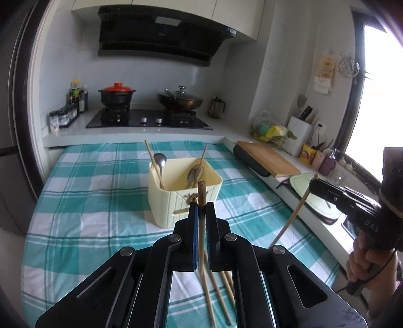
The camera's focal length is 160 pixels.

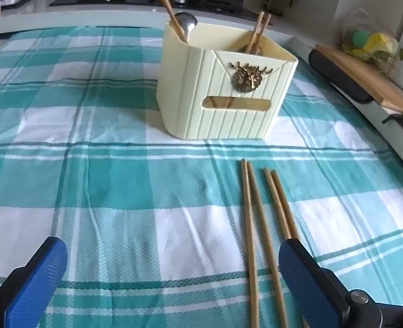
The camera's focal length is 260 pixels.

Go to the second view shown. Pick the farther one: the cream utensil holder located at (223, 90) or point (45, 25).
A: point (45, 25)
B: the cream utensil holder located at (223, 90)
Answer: A
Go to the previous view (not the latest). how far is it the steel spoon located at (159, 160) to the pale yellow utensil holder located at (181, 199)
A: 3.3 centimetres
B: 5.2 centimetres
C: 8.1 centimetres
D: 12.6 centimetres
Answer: D
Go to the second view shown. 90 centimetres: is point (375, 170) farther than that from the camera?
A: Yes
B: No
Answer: B
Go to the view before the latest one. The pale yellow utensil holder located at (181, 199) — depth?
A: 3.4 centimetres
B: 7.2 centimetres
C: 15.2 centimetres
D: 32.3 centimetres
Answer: D
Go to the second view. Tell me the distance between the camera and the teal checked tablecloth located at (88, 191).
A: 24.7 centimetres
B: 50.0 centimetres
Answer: A
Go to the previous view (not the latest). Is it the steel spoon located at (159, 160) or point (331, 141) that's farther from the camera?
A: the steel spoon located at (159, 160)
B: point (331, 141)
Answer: B
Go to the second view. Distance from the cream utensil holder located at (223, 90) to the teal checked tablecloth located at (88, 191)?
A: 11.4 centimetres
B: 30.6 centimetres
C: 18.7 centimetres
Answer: C
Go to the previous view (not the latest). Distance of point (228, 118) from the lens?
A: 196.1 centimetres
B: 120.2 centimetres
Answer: B
